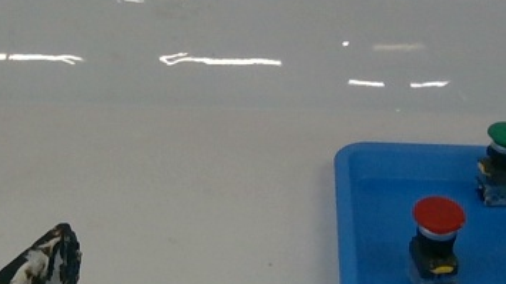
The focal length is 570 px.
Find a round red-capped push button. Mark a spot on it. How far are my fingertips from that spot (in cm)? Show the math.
Where the fingertips would meet: pixel (318, 243), depth ≈ 10.0 cm
Round red-capped push button: pixel (439, 216), depth ≈ 42.5 cm
Ahead = object depth - fingertip depth = 42.5 - 10.0 = 32.5 cm
Right of the fingertips ≈ 11.9 cm
Down from the fingertips ≈ 5.4 cm
Straight-line distance = √(ahead² + right² + down²) = √(32.5² + 11.9² + 5.4²) = 35.0 cm
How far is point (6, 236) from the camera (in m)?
0.534
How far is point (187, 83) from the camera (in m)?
0.751
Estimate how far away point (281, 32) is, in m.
0.735
